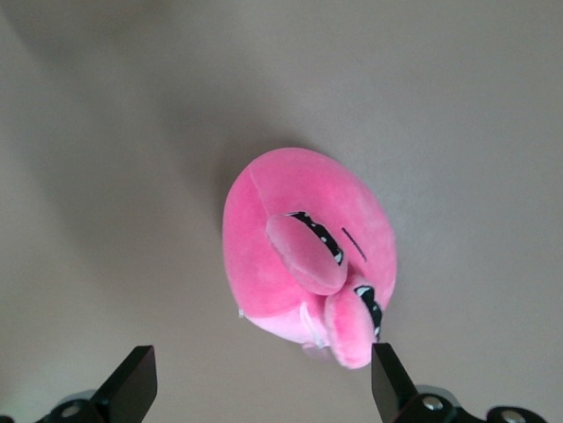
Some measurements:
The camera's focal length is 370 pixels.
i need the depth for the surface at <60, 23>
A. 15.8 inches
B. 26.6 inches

A

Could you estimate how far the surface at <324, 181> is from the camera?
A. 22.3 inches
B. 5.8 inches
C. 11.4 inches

C

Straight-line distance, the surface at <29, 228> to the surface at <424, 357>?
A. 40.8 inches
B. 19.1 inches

B

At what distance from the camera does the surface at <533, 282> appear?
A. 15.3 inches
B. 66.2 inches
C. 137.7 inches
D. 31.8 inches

A

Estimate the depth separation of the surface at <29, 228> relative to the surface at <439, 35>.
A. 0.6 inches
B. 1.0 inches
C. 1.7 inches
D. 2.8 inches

D

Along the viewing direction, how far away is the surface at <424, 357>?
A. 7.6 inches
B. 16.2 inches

B

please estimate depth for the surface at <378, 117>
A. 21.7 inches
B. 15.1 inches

B

